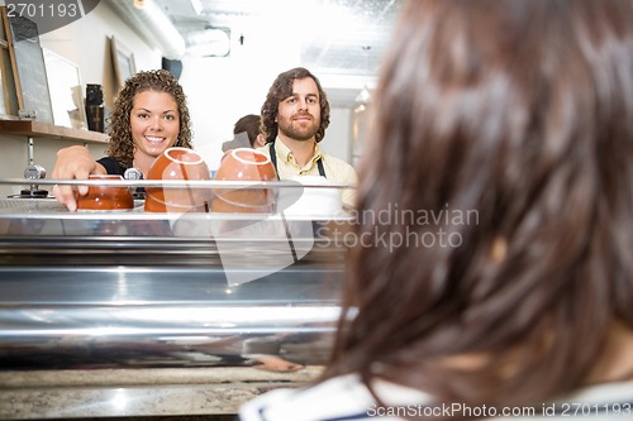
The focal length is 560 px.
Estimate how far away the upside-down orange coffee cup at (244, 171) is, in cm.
92.9
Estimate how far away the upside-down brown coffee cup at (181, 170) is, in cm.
91.5
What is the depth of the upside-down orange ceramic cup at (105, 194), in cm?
93.1
